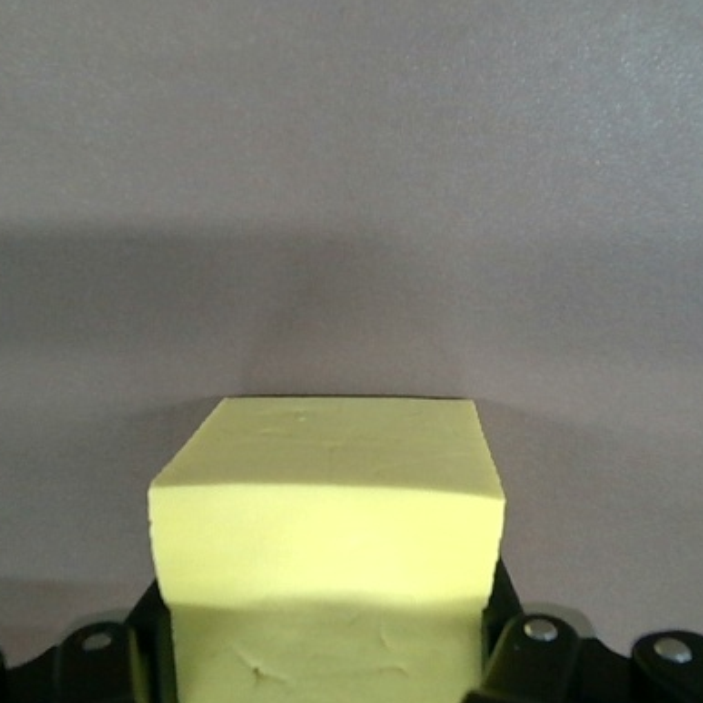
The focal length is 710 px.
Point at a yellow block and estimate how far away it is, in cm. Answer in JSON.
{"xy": [326, 531], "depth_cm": 12.0}
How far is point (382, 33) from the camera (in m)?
0.165
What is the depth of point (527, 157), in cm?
16.9
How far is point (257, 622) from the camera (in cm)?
12.3
